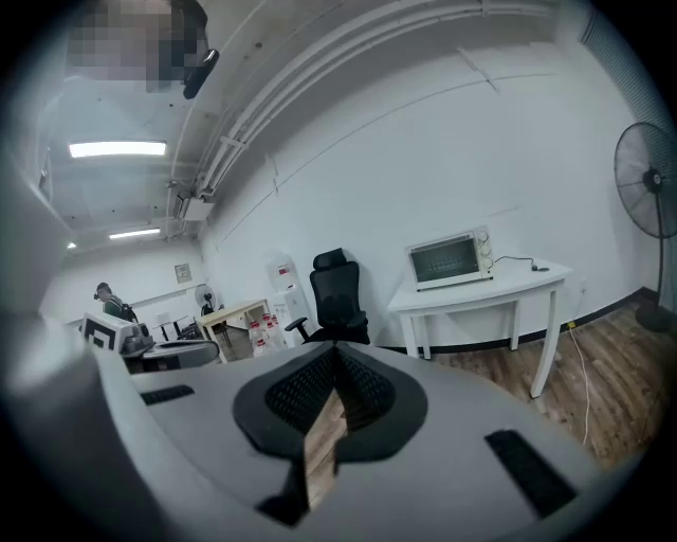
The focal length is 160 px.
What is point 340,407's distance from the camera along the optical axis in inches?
36.74

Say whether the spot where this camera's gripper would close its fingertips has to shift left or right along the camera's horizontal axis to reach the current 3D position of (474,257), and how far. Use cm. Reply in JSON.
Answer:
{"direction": "right", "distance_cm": 63.7}

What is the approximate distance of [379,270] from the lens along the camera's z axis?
4.371 feet

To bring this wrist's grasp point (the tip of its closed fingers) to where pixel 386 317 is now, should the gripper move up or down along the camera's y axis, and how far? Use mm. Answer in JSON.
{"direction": "down", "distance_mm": 429}

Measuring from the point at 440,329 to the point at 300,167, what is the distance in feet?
6.81

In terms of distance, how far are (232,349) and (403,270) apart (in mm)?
3017

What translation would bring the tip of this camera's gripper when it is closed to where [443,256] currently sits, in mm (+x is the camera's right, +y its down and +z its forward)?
(514, -88, 580)

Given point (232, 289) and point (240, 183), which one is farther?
point (232, 289)

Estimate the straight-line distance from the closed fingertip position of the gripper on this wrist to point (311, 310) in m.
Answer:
1.84

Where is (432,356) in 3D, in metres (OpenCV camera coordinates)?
(0.815, 0.805, 1.158)

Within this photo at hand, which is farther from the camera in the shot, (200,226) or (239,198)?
(200,226)

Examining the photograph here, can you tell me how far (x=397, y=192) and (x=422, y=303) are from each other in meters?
0.88

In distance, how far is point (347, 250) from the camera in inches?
57.31

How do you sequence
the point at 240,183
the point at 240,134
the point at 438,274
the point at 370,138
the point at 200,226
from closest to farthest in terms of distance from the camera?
the point at 438,274
the point at 370,138
the point at 240,134
the point at 240,183
the point at 200,226

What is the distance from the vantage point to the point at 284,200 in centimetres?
177.2

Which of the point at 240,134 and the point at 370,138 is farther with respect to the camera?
the point at 240,134

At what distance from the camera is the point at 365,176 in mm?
1232

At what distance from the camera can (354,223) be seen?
1367 mm

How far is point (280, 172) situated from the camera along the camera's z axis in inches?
68.26

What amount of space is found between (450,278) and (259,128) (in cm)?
221.1

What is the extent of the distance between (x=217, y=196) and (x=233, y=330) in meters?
3.16

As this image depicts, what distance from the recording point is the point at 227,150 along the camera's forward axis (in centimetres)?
158.3

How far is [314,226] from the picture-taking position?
1.60 metres

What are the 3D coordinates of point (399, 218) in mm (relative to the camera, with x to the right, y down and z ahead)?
(469, -352, 1163)

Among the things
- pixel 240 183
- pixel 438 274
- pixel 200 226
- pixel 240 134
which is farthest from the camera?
pixel 200 226

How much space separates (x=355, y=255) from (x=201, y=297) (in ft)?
14.01

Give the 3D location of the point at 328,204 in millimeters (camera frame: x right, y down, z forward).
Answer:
(-98, -567, 1469)
